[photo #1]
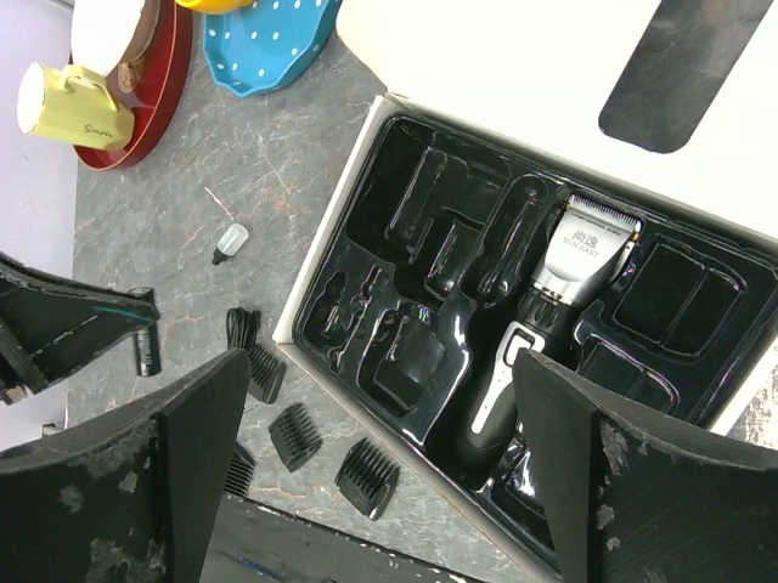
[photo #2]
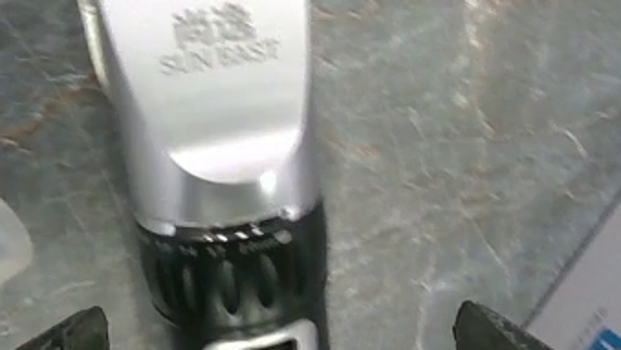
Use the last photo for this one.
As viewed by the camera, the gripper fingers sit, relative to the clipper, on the right.
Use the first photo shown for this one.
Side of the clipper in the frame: right.
